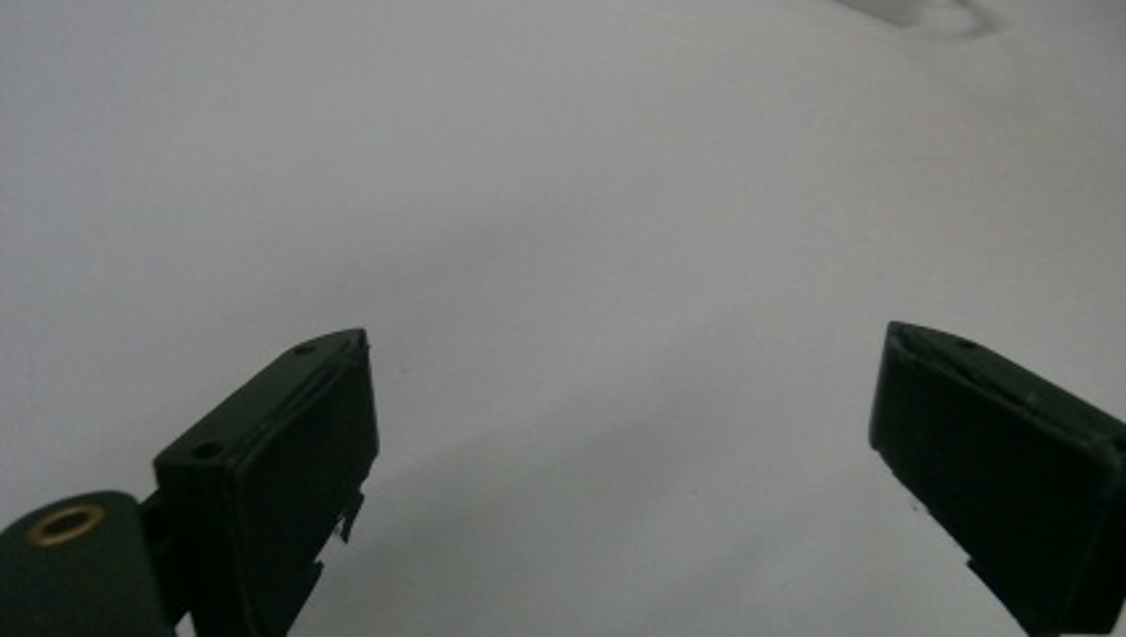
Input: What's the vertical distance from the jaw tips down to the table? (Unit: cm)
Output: 2.9
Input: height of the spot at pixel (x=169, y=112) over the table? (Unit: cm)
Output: 0.0
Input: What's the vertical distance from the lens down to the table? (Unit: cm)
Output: 12.4
